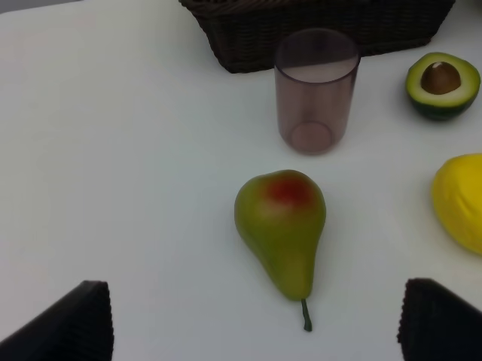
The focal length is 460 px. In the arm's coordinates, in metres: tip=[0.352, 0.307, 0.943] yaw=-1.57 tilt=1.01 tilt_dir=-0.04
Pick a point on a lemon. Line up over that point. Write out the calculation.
Lemon: pixel (457, 180)
Going straight down, the gripper lands: below the image
Error right in the image ≈ 0.170 m
Error up in the image ≈ 0.154 m
Image right, in the arm's axes = (cos(yaw), sin(yaw)) = (cos(-1.57), sin(-1.57)) = (0.001, -1.000)
Image up, in the arm's axes = (-sin(yaw), cos(yaw)) = (1.000, 0.001)
Move = error right * image right + error up * image up = 0.170 * (0.001, -1.000) + 0.154 * (1.000, 0.001) = (0.154, -0.170) m
Goal = tip + move = (0.352, 0.307) + (0.154, -0.170) = (0.506, 0.137) m
Distance to move = sqrt(0.154^2 + (-0.170)^2) = 0.229 m
Already lined up (within 0.02 m)? 0.229 >= 0.02, so no
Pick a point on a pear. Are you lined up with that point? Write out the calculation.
Pear: pixel (280, 208)
Going straight down, the gripper lands: below the image
Error right in the image ≈ 0.034 m
Error up in the image ≈ 0.129 m
Image right, in the arm's axes = (cos(yaw), sin(yaw)) = (cos(-1.57), sin(-1.57)) = (0.001, -1.000)
Image up, in the arm's axes = (-sin(yaw), cos(yaw)) = (1.000, 0.001)
Move = error right * image right + error up * image up = 0.034 * (0.001, -1.000) + 0.129 * (1.000, 0.001) = (0.129, -0.034) m
Goal = tip + move = (0.352, 0.307) + (0.129, -0.034) = (0.481, 0.273) m
Distance to move = sqrt(0.129^2 + (-0.034)^2) = 0.133 m
Lined up (within 0.02 m)? 0.133 >= 0.02, so no
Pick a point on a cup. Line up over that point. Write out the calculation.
Cup: pixel (317, 60)
Going straight down, the gripper lands: below the image
Error right in the image ≈ 0.069 m
Error up in the image ≈ 0.263 m
Image right, in the arm's axes = (cos(yaw), sin(yaw)) = (cos(-1.57), sin(-1.57)) = (0.001, -1.000)
Image up, in the arm's axes = (-sin(yaw), cos(yaw)) = (1.000, 0.001)
Move = error right * image right + error up * image up = 0.069 * (0.001, -1.000) + 0.263 * (1.000, 0.001) = (0.263, -0.069) m
Goal = tip + move = (0.352, 0.307) + (0.263, -0.069) = (0.615, 0.238) m
Distance to move = sqrt(0.263^2 + (-0.069)^2) = 0.272 m
Already lined up (within 0.02 m)? 0.272 >= 0.02, so no
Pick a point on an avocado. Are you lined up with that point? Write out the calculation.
Avocado: pixel (442, 84)
Going straight down, the gripper lands: below the image
Error right in the image ≈ 0.187 m
Error up in the image ≈ 0.263 m
Image right, in the arm's axes = (cos(yaw), sin(yaw)) = (cos(-1.57), sin(-1.57)) = (0.001, -1.000)
Image up, in the arm's axes = (-sin(yaw), cos(yaw)) = (1.000, 0.001)
Move = error right * image right + error up * image up = 0.187 * (0.001, -1.000) + 0.263 * (1.000, 0.001) = (0.263, -0.187) m
Goal = tip + move = (0.352, 0.307) + (0.263, -0.187) = (0.615, 0.120) m
Distance to move = sqrt(0.263^2 + (-0.187)^2) = 0.323 m
Lined up (within 0.02 m)? 0.323 >= 0.02, so no
